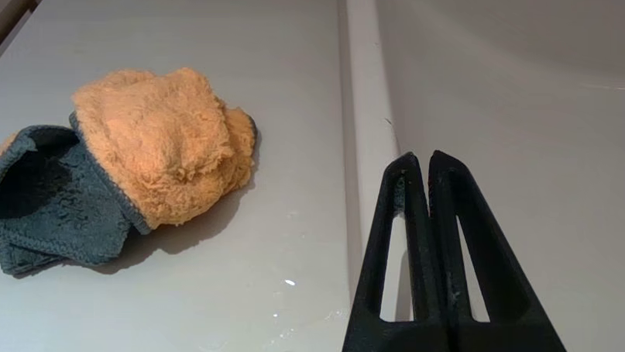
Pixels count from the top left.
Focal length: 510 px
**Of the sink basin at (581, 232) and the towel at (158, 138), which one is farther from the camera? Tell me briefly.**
The sink basin.

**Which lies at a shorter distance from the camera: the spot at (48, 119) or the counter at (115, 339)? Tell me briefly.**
Should be the counter at (115, 339).

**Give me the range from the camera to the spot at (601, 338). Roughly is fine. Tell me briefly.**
Roughly 233mm.

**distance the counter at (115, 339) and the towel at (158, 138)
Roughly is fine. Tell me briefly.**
It comes to 82mm.

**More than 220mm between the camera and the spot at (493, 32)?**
yep

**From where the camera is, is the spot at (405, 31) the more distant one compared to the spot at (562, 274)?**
yep

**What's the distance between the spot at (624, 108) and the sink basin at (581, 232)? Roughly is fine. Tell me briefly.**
144mm

